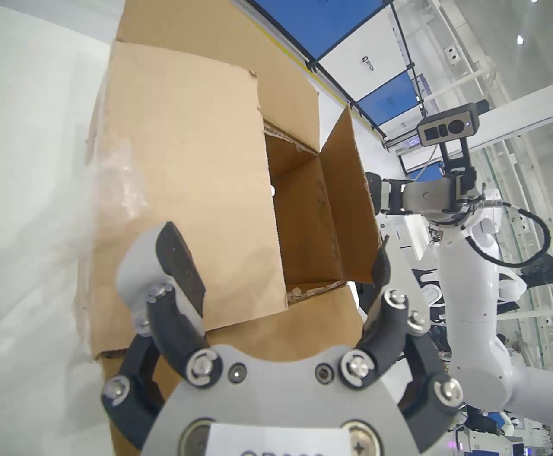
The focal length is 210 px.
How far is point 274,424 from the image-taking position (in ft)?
0.17

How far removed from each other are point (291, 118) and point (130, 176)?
25.3cm

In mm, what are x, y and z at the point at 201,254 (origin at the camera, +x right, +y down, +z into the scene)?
(-59, 19, 152)

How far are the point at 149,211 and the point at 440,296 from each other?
2.00 metres

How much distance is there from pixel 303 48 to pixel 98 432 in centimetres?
325.9

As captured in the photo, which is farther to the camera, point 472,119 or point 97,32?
point 97,32

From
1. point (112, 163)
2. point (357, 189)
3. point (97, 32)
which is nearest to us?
point (112, 163)

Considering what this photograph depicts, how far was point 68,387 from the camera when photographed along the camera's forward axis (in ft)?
0.61

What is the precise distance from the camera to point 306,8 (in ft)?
6.33

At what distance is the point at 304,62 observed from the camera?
254.2 centimetres

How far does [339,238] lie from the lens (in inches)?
13.31

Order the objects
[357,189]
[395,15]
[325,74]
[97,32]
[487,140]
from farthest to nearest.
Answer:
1. [487,140]
2. [325,74]
3. [395,15]
4. [97,32]
5. [357,189]

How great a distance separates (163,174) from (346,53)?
3.41 m

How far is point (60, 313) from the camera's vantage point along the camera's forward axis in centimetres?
19.8

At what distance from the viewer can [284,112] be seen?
30.4 centimetres

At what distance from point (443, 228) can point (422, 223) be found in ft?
6.03

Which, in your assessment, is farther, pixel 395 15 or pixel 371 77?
pixel 371 77

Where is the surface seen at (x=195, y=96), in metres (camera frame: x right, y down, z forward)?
(-0.078, -0.119, 0.180)

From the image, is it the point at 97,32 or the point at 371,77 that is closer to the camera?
the point at 97,32

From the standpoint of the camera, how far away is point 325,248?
1.164 feet

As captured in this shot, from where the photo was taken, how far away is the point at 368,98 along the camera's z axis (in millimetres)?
3557

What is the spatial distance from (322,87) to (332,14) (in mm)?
834

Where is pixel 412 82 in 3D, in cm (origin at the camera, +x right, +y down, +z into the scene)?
(220.5, -247.4, 333.7)
